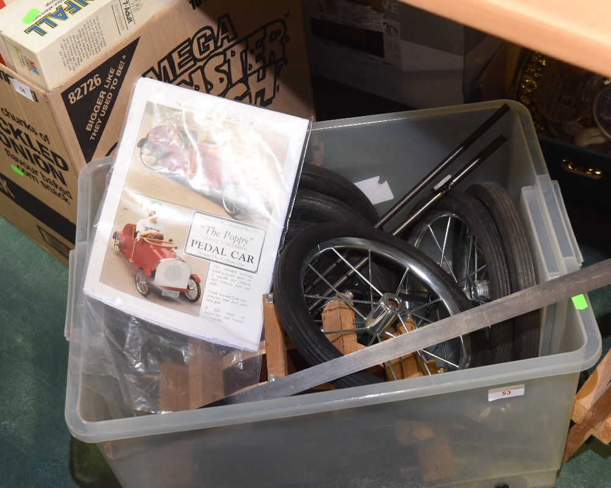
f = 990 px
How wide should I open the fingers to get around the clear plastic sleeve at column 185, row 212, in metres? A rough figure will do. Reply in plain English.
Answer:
Around 0.3 m across.
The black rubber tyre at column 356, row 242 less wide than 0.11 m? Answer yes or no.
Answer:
no
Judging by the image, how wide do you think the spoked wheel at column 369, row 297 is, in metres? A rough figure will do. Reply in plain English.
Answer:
The spoked wheel at column 369, row 297: about 0.3 m.
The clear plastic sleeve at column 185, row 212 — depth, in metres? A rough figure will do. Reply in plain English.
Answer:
1.4 m, roughly.
